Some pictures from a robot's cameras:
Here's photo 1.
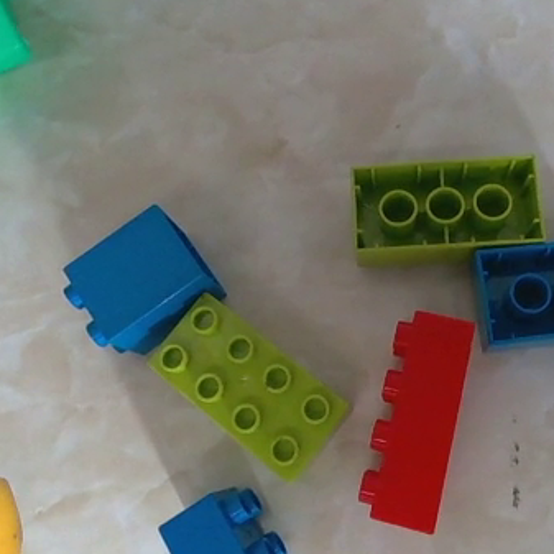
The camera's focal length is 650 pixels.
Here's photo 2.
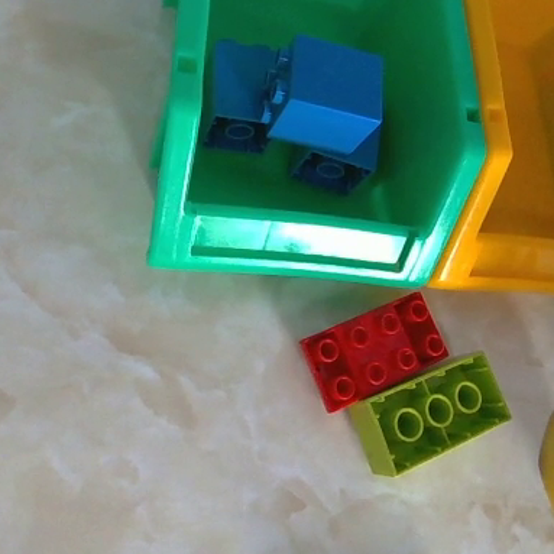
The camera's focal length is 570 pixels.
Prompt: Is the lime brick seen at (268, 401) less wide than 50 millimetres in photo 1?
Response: yep

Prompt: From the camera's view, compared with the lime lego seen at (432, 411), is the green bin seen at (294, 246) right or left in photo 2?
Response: left

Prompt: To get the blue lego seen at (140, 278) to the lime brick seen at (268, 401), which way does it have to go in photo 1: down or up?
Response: down

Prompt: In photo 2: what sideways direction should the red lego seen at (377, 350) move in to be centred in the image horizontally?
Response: left

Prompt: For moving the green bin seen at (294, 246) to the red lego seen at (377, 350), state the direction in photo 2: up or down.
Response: down

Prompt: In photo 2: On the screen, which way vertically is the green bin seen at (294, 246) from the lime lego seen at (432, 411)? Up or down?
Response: up

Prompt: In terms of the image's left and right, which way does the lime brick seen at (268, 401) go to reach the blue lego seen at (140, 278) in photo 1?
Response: left

